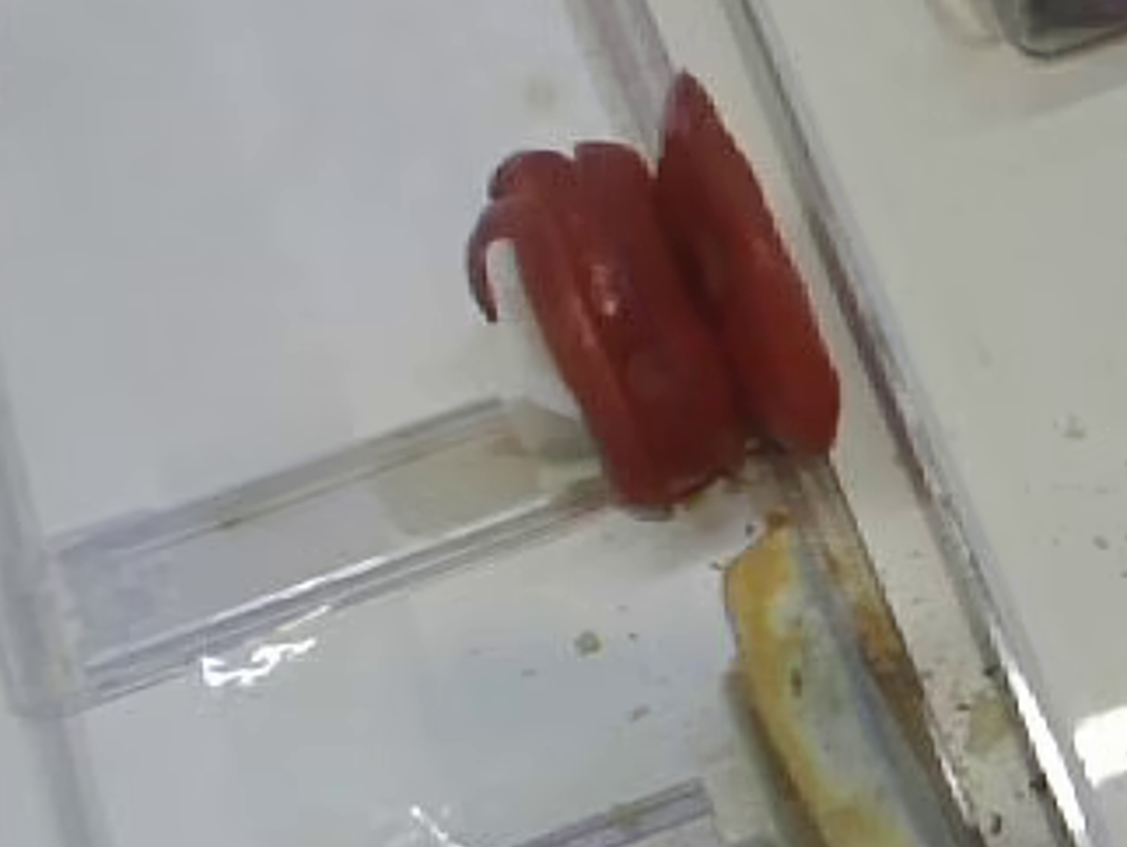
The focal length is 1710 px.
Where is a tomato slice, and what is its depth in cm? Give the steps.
Location: (712, 201)
Edges: (668, 103), (821, 452)
Size in the image = √((821 - 668)² + (452 - 103)²) = 381 px
Actual size ≈ 7.8 cm
Depth = focal length · actual size / size in the image = 1710 · 7.8 / 381 = 35.0 cm
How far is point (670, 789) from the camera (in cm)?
36.1
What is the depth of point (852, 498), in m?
0.381
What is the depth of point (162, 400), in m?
0.398
